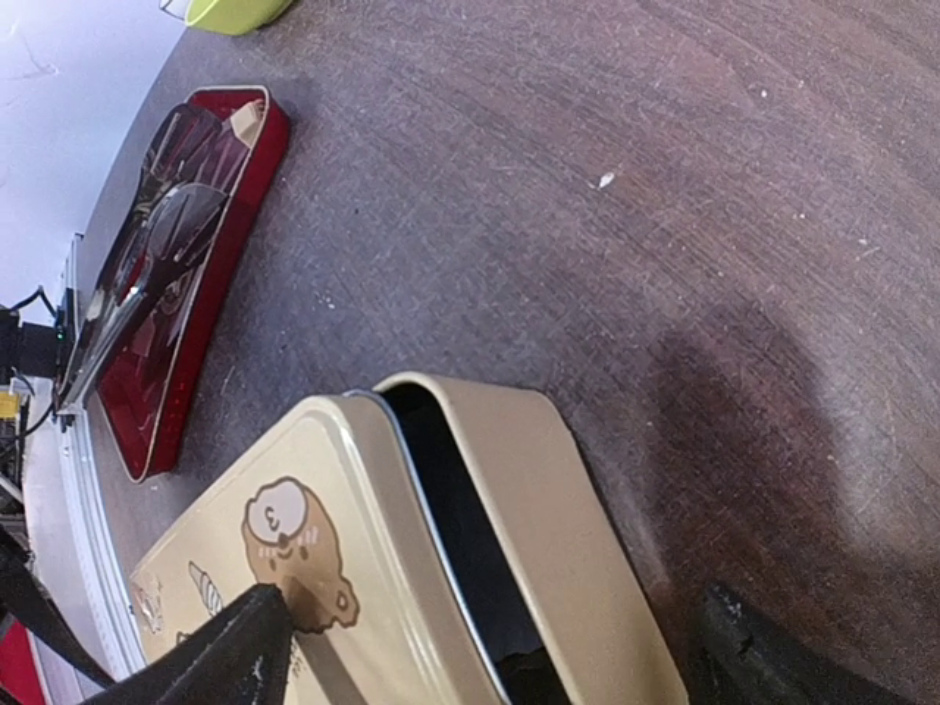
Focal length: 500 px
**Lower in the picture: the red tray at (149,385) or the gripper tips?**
the gripper tips

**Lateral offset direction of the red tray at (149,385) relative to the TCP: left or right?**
left

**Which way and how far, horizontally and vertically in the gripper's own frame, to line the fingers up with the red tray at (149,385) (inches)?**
8.6 in to the left, 1.9 in down

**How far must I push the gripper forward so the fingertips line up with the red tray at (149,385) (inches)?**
7.3 in

